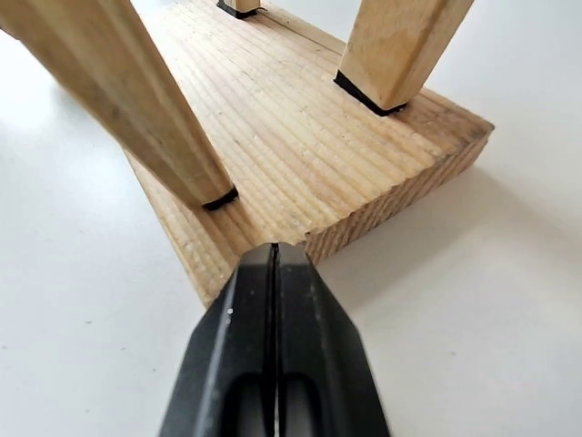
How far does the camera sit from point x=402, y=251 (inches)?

~4.5 inches

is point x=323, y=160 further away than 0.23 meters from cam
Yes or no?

no

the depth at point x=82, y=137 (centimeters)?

~17.2 centimeters

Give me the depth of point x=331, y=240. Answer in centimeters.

~11.0 centimeters

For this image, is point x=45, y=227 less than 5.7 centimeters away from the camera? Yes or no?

no

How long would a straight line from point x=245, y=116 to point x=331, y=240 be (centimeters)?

~7.9 centimeters

